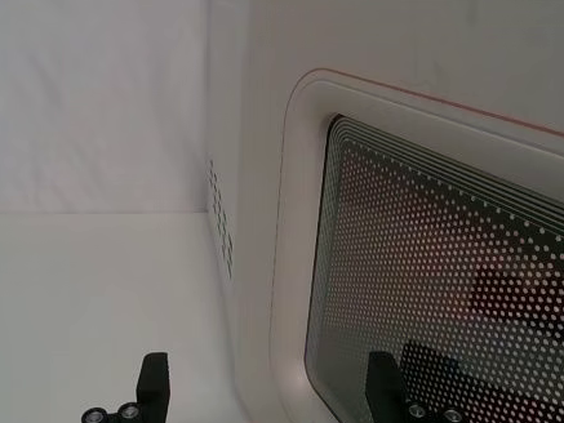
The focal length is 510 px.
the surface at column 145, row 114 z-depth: 52.5 cm
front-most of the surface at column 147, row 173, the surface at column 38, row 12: the surface at column 38, row 12
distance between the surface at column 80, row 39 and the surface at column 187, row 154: 15.9 cm
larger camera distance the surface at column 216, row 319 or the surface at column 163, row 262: the surface at column 163, row 262
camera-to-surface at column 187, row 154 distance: 55.4 cm
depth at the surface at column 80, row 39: 47.8 cm
